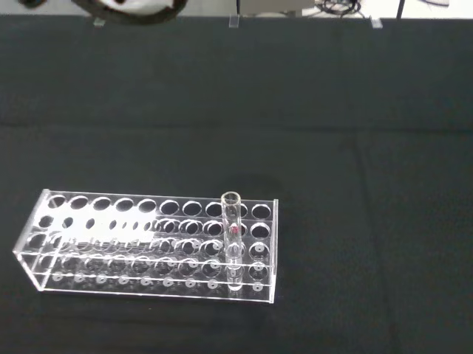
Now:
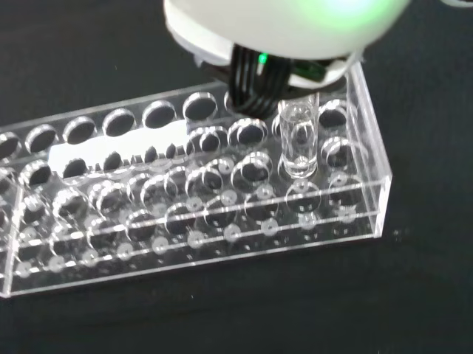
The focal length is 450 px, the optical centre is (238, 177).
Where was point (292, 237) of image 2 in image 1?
[224, 292]
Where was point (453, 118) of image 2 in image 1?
[330, 247]
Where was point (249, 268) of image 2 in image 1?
[194, 304]
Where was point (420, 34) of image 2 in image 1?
[326, 195]
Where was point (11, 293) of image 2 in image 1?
[44, 288]
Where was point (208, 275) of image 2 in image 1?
[169, 303]
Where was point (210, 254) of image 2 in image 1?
[173, 291]
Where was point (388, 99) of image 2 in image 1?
[298, 227]
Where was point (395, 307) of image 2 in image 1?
[270, 342]
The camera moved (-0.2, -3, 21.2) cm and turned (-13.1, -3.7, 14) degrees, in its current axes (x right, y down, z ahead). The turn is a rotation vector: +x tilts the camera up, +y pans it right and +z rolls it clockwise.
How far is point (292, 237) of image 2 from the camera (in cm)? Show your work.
Match in image 1: (224, 292)
Lens distortion: small
Without the rotation = (224, 292) rotated by (13.1, 3.7, -14) degrees = (268, 184)
Disparity in y = 184 - 237 = -53 px
Pixels from centre = 184 - 177 = 7 px
Depth = (focal length * move down - pixels from centre * move ahead) / disparity = (450 * (-3) - 7 * 21.2) / (-53) = (-1350 - 148.4) / (-53) = -1498.4 / (-53) = 28.3 cm
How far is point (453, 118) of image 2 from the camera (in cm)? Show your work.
Match in image 1: (330, 247)
Lens distortion: small
Without the rotation = (330, 247) rotated by (13.1, 3.7, -14) degrees = (362, 117)
Disparity in x = 362 - 453 = -91 px
Pixels from centre = 362 - 238 = 124 px
Depth = (focal length * move right - pixels from centre * move ahead) / disparity = (450 * (-0.2) - 124 * 21.2) / (-91) = (-90 - 2628.8) / (-91) = -2718.8 / (-91) = 29.9 cm
